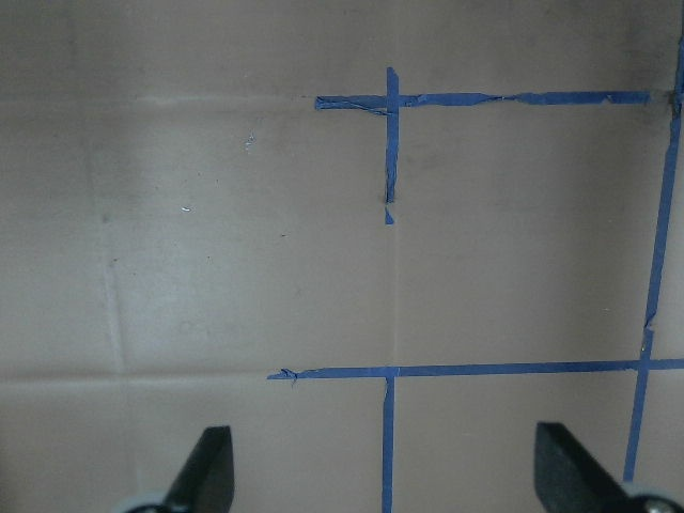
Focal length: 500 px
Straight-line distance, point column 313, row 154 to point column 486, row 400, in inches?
11.0 inches or so.

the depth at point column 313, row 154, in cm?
About 41.5 centimetres from the camera.

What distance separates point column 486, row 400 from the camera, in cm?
Somewhere near 47.0 centimetres.

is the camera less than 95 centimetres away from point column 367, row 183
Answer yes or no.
Yes.

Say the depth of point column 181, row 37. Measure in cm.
The camera is 39.2 centimetres from point column 181, row 37.

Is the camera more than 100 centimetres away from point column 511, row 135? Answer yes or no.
No.

